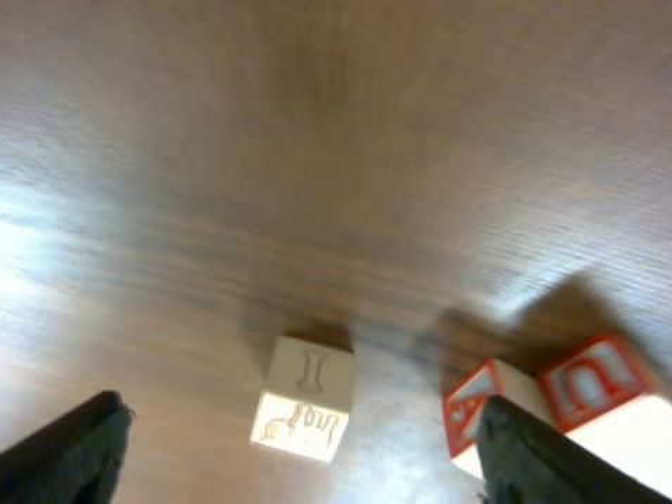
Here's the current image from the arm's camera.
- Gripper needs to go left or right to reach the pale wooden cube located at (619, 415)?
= right
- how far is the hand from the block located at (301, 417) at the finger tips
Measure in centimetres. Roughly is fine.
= 6
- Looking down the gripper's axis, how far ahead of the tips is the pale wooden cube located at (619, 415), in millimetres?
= 31
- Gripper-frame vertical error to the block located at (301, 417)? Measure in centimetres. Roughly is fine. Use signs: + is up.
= -4
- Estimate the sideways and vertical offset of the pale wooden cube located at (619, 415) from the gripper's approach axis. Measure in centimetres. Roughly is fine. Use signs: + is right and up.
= [10, -3]
